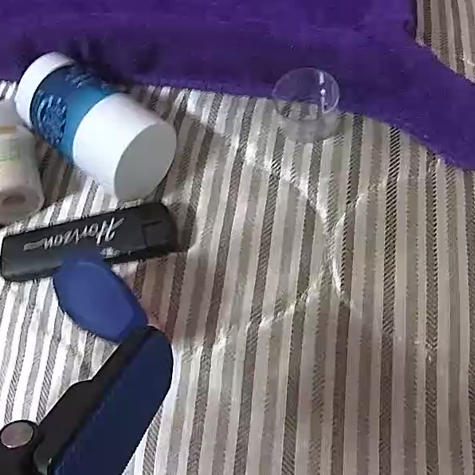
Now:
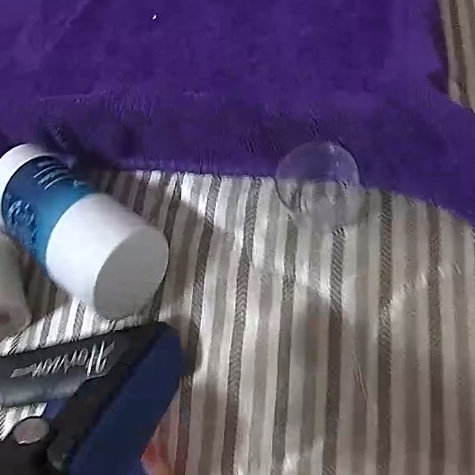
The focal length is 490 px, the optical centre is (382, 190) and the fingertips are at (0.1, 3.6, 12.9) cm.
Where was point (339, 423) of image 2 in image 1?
[307, 294]
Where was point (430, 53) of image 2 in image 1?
[407, 9]
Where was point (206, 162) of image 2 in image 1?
[211, 81]
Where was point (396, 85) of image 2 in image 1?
[377, 29]
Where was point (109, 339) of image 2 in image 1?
[119, 215]
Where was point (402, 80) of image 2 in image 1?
[381, 26]
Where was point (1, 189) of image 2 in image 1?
[33, 87]
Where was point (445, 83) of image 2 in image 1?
[415, 36]
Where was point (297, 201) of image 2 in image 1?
[285, 117]
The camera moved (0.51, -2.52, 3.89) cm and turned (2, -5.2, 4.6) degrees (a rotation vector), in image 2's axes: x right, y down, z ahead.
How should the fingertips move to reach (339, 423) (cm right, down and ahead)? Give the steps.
In image 1: (307, 294)
Lens distortion: too large to triangulate
Depth ≈ 13.5 cm
Right of the camera ≈ -1.3 cm
Down from the camera ≈ 7.0 cm
Offset = (right, down, depth) - fingertips = (-1.3, 7.0, 13.5) - (0.1, 3.6, 12.9) = (-1.4, 3.4, 0.6) cm
Is that point where the fingertips would close? no
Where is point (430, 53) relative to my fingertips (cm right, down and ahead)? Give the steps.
In image 1: (407, 9)
Lens distortion: too large to triangulate
Depth ≈ 16.0 cm
Right of the camera = (x - centre x) × depth / focal length = (430 - 382) × 16.0 / 490 = 1.6 cm
Down from the camera = (y - centre y) × depth / focal length = (53 - 190) × 16.0 / 490 = -4.5 cm
Offset = (right, down, depth) - fingertips = (1.6, -4.5, 16.0) - (0.1, 3.6, 12.9) = (1.5, -8.1, 3.1) cm
Is that point where the fingertips would close? no
